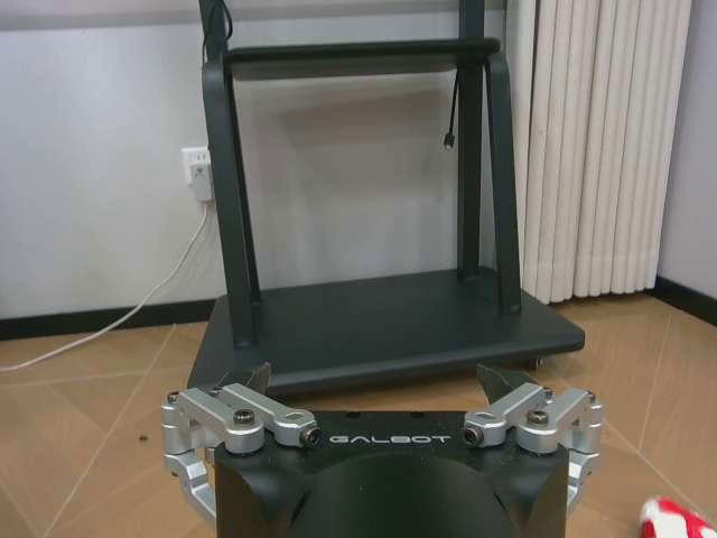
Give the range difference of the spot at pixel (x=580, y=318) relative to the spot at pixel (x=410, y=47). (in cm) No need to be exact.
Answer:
The depth gap between the spot at pixel (x=410, y=47) and the farther spot at pixel (x=580, y=318) is 29 centimeters.
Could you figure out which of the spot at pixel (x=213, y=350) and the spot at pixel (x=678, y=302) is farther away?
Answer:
Comparing how far the spot at pixel (x=213, y=350) and the spot at pixel (x=678, y=302) are from the camera, the farther is the spot at pixel (x=678, y=302).
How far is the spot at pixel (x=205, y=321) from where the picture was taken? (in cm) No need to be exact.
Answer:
The spot at pixel (x=205, y=321) lies at roughly 112 centimeters from the camera.
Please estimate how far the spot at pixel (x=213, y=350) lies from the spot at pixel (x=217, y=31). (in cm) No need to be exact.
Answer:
The distance separating the spot at pixel (x=213, y=350) and the spot at pixel (x=217, y=31) is roughly 59 centimeters.
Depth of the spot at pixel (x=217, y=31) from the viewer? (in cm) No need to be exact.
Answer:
Relative to the camera, the spot at pixel (x=217, y=31) sits at a depth of 81 centimeters.
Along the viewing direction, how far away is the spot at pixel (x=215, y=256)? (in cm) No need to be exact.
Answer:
Along the camera's viewing axis, the spot at pixel (x=215, y=256) is 109 centimeters out.
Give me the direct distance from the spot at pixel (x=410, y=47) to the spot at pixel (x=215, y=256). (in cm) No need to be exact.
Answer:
The segment joining the spot at pixel (x=410, y=47) and the spot at pixel (x=215, y=256) has a length of 66 centimeters.
